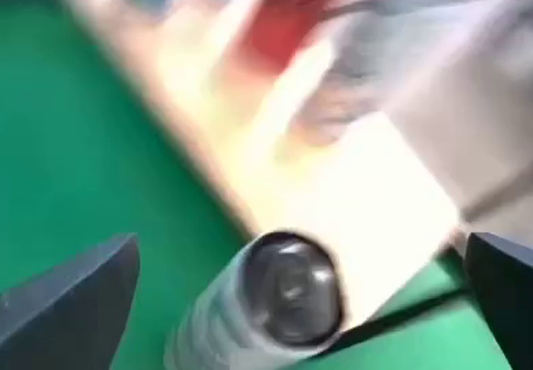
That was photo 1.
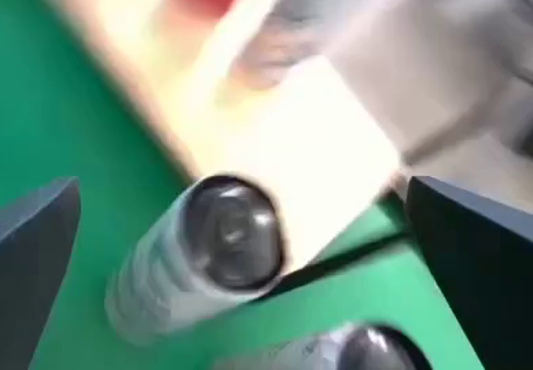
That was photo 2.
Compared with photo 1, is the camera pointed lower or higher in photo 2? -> lower
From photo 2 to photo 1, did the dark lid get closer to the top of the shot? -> no
